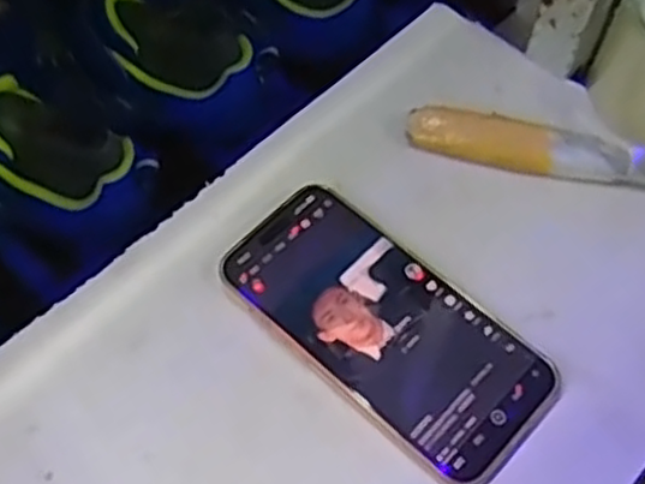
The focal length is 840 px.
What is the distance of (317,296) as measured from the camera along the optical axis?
0.423 meters

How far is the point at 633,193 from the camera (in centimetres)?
46.4

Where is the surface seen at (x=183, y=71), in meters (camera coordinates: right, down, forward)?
(-0.088, -0.107, 0.525)

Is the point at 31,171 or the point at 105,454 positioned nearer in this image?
the point at 105,454

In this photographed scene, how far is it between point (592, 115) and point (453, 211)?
0.419 ft

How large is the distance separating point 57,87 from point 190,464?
0.280 meters

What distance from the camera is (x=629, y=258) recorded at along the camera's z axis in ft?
1.469

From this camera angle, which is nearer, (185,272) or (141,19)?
(185,272)

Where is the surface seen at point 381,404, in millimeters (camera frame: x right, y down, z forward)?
(27, 75, 395)

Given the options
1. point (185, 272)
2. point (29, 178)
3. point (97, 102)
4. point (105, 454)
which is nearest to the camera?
point (105, 454)

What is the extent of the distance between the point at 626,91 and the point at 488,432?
8.87 inches

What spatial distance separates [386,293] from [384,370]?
0.041 meters

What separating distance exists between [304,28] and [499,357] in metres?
0.281

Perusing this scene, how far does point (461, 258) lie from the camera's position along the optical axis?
43.7 centimetres

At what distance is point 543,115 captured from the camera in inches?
19.80

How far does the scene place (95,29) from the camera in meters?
0.509

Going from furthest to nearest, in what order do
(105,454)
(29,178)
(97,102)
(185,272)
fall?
(97,102)
(29,178)
(185,272)
(105,454)

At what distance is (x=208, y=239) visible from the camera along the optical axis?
0.450m

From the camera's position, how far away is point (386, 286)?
16.73 inches

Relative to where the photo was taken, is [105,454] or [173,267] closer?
[105,454]

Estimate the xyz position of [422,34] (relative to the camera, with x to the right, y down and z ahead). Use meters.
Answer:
(0.063, -0.133, 0.537)

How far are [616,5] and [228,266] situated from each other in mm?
266

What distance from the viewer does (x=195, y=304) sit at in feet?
1.403
